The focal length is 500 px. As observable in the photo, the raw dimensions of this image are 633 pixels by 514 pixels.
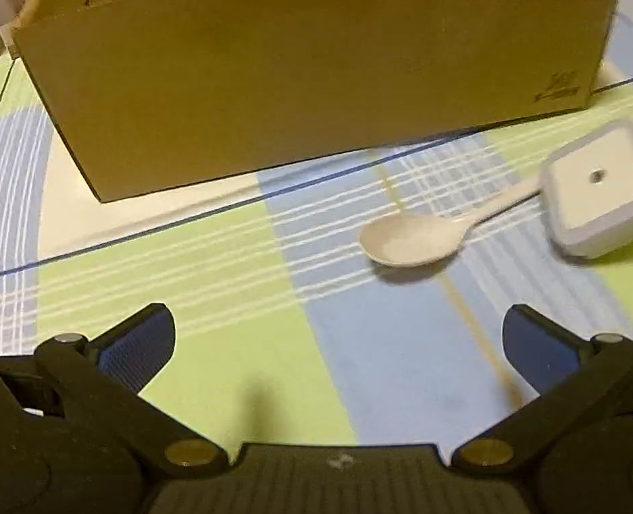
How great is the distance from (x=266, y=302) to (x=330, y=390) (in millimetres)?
56

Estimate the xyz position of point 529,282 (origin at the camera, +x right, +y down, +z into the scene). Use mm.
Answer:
(105, 15, 235)

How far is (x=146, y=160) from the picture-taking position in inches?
10.61

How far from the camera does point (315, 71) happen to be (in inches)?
9.49

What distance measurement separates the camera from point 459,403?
0.205 metres

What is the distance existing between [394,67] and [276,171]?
0.305ft

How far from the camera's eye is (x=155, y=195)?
0.292 meters

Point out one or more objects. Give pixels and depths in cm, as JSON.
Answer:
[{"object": "spoon", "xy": [417, 233], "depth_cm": 25.8}, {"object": "cardboard box", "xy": [322, 81], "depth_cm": 24.8}, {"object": "tablecloth", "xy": [188, 289], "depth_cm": 25.3}, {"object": "checked cloth", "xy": [229, 297], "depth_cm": 24.9}]

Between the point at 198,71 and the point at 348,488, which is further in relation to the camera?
the point at 198,71

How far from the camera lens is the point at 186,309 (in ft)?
0.810

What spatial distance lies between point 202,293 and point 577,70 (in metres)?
0.259

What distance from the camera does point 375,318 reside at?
23.4 centimetres

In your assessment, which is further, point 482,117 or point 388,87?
point 482,117

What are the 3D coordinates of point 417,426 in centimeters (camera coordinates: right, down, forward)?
(4.1, 7.2, 20.2)

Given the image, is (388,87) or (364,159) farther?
(364,159)

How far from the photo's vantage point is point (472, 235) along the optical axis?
0.840 feet

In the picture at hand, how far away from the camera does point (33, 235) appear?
282 millimetres

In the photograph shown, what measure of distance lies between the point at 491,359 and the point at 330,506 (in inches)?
7.01
